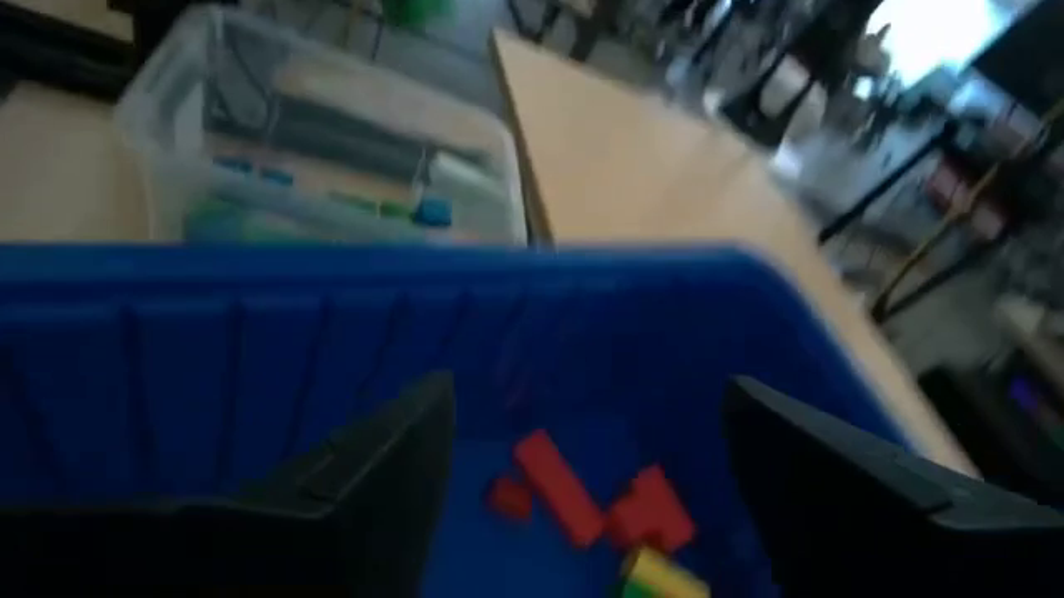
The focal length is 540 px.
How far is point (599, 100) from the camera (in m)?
1.071
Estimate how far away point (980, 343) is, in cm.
218.6
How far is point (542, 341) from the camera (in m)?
0.327
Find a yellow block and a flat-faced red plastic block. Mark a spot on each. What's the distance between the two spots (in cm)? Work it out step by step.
Yellow block: at (652, 570), depth ≈ 38.4 cm
Flat-faced red plastic block: at (552, 479), depth ≈ 41.4 cm
Difference in the image plane ≈ 9.1 cm
Depth difference = 41.4 − 38.4 = 3.0 cm
Total distance = √(difference in the image plane² + depth difference²) = √(9.1² + 3.0²) = 9.6 cm
